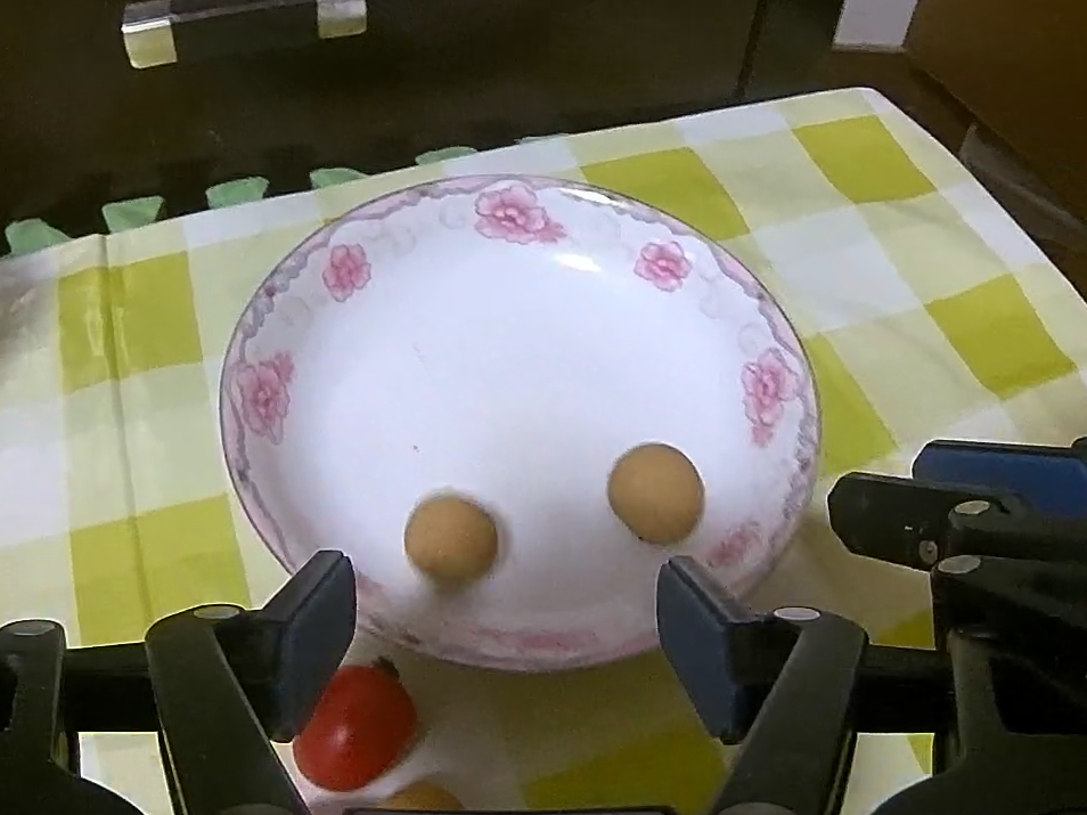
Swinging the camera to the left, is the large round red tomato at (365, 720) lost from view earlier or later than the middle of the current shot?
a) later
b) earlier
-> a
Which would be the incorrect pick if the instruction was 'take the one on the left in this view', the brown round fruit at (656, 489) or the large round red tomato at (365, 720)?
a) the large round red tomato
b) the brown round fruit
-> b
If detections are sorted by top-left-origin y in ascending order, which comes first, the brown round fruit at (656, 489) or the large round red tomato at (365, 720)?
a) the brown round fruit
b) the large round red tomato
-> a
